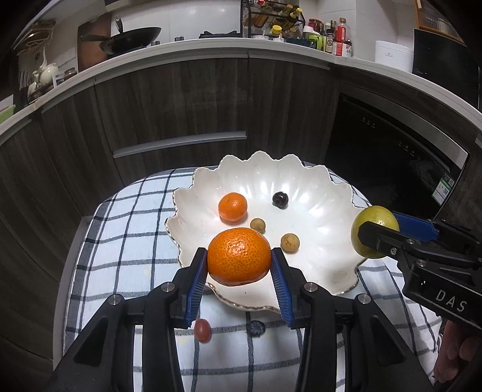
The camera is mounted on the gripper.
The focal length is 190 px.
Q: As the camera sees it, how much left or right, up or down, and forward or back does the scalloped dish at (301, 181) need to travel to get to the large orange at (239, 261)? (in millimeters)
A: left by 115; down by 77; back by 221
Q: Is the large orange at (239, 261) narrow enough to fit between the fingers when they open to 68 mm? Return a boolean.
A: true
